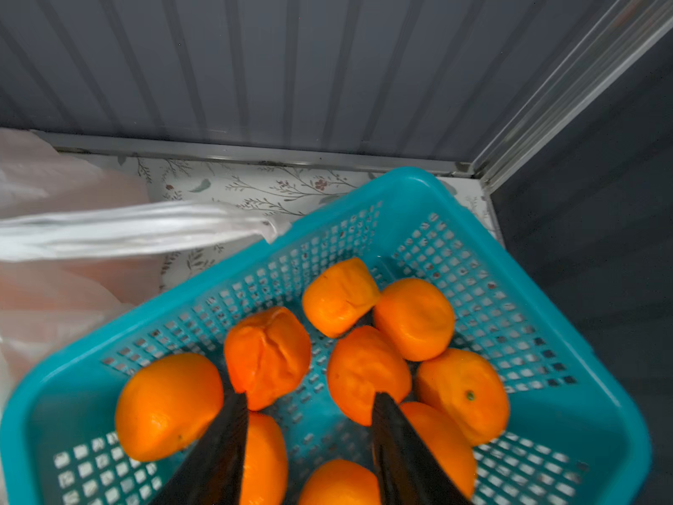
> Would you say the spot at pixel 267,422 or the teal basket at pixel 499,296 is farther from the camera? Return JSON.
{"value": "teal basket at pixel 499,296"}
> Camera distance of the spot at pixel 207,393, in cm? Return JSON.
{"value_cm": 20.5}
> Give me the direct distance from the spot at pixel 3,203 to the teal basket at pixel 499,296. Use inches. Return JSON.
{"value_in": 13.9}
